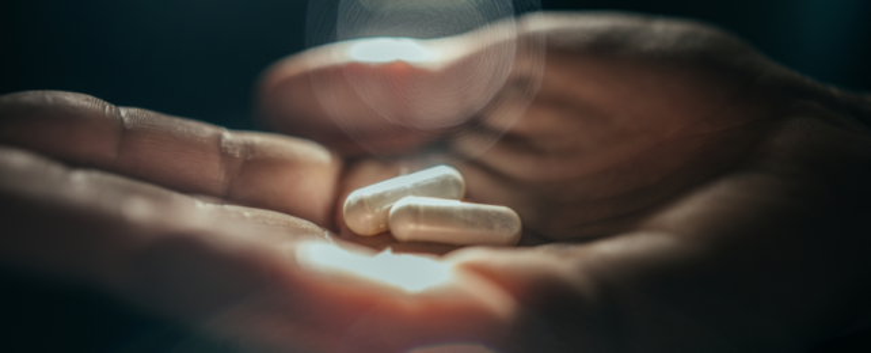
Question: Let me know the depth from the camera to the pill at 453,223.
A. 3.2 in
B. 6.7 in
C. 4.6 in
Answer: A

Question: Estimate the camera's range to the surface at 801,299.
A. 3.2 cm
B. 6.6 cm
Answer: B

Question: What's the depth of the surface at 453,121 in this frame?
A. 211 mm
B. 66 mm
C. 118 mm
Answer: C

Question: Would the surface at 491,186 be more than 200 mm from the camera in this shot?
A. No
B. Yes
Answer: A

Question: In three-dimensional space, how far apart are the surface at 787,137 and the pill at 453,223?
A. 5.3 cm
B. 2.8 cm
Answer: A

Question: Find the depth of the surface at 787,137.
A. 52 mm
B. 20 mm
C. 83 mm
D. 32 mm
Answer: C

